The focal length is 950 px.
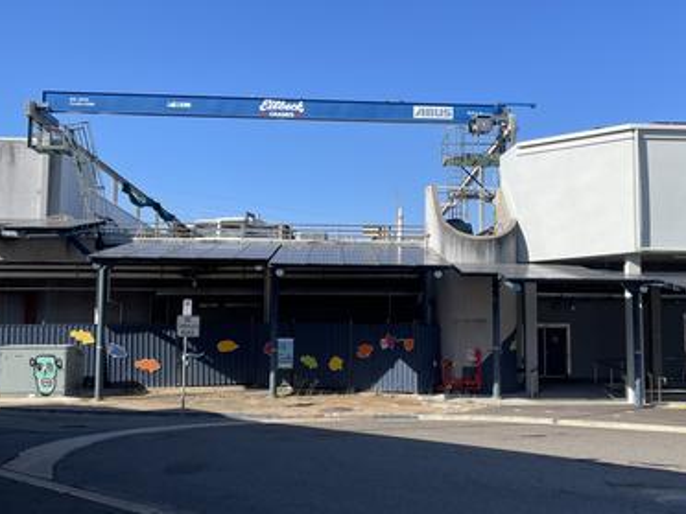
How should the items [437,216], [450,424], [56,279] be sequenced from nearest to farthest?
1. [450,424]
2. [437,216]
3. [56,279]

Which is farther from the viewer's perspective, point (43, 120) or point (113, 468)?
point (43, 120)

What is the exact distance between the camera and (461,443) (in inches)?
660

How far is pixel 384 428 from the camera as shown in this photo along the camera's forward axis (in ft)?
66.2

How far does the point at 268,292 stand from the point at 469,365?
821 centimetres

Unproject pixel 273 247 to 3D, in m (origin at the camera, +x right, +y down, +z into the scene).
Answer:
(-2.23, -0.30, 31.06)

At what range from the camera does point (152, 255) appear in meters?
28.4

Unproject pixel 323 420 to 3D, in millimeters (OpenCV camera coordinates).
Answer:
(-442, 3849, 22288)

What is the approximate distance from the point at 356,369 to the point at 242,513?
1922cm

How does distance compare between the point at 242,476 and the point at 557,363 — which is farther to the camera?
the point at 557,363

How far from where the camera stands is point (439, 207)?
1201 inches

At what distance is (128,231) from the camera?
32676 millimetres

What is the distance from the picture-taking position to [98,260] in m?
28.1

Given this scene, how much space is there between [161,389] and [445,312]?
914 cm

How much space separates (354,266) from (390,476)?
14.9m

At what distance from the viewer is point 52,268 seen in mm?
33325

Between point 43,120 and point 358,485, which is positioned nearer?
point 358,485

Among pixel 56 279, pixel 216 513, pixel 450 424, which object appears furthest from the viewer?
pixel 56 279

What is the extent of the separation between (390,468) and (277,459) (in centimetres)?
201

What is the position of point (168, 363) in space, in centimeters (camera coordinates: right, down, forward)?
(-541, 334, 3009)

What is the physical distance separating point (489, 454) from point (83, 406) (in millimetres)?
13969

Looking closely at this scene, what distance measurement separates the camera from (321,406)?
25.4 metres

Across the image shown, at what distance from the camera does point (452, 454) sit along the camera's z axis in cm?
1496
